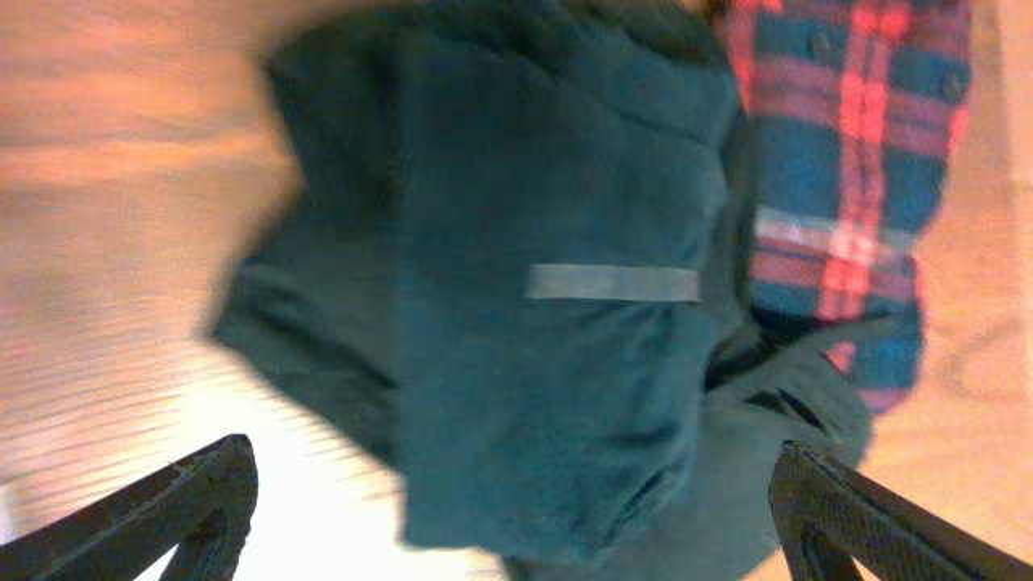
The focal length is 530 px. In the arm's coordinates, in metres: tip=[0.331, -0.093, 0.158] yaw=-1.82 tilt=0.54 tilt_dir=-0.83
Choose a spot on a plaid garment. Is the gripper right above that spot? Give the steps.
Plaid garment: at (851, 65)
Where the gripper would land: (418, 378)
Gap right in the image ≈ 0.219 m
Gap up in the image ≈ 0.153 m
Image right, in the arm's axes = (cos(yaw), sin(yaw)) = (cos(-1.82), sin(-1.82)) = (-0.247, -0.969)
Image up, in the arm's axes = (-sin(yaw), cos(yaw)) = (0.969, -0.247)
Move = gap right × image right + gap up × image up = 0.219 × (-0.247, -0.969) + 0.153 × (0.969, -0.247) = (0.094, -0.250) m
New position = tip + move = (0.331, -0.093) + (0.094, -0.250) = (0.425, -0.343) m
Distance to move = √(0.094² + (-0.250)²) = 0.267 m
Lined up (within 0.02 m)? 0.267 ≥ 0.02, so no
